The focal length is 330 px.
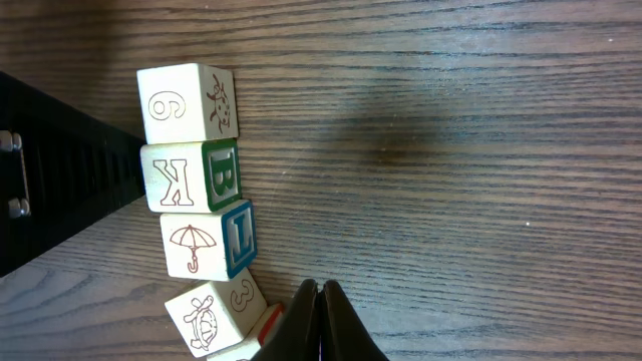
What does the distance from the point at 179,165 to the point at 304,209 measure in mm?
59

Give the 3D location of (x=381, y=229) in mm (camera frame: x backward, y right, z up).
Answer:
(-148, 29, -23)

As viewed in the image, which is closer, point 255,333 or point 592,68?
point 592,68

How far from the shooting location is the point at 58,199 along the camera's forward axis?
0.110 meters

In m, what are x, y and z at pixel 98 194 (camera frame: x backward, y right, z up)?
(-0.124, -0.084, -0.006)

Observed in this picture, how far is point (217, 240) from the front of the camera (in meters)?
0.135

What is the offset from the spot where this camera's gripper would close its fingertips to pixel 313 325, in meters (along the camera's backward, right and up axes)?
(0.025, -0.001, 0.003)

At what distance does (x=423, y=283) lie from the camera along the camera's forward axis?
0.148 m

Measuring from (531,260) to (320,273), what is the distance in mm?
92

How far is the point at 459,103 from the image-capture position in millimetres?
131

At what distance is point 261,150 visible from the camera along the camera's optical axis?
15.6 centimetres

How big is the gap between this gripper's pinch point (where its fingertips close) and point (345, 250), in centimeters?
6.1

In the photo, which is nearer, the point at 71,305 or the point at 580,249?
the point at 580,249

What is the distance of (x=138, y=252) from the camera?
185 mm

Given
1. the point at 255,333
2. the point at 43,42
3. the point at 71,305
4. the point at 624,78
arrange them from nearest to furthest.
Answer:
the point at 624,78 < the point at 255,333 < the point at 43,42 < the point at 71,305

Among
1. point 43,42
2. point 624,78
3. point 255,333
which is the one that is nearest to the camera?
point 624,78

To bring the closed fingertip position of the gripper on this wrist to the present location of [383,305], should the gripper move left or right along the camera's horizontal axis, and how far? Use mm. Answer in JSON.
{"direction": "right", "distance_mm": 31}

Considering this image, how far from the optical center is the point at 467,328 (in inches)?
5.76

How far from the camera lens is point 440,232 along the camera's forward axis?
0.142 metres

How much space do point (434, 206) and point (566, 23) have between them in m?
0.083

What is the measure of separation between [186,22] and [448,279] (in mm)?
171

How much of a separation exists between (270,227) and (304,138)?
0.155 feet

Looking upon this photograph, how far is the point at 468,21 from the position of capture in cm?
12.5

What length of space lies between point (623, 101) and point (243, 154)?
0.507 ft

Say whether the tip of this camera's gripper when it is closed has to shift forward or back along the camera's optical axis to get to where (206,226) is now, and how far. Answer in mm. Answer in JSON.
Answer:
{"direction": "forward", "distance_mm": 41}

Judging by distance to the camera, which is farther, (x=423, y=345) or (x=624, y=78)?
(x=423, y=345)

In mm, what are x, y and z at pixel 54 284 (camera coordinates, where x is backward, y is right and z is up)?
(-207, -169, -68)
